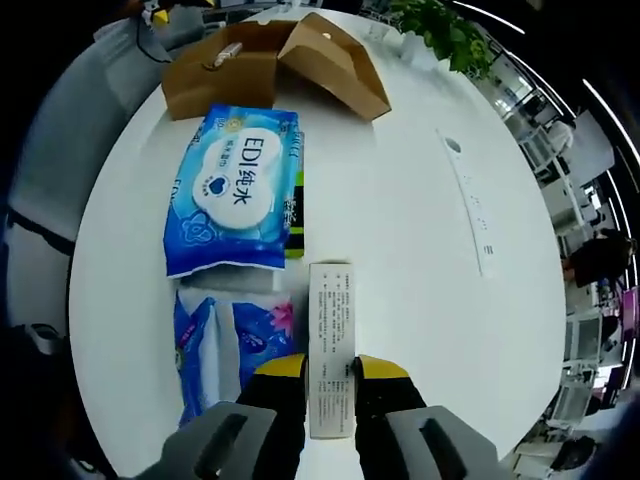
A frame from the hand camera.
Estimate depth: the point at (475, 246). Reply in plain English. Around 257 mm.
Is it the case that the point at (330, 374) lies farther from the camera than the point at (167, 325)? nope
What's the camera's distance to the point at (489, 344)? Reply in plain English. About 223 mm from the camera.
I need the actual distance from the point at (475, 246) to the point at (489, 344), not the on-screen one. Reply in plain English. Around 147 mm, point to point.
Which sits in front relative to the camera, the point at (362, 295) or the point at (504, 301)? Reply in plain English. The point at (362, 295) is closest.
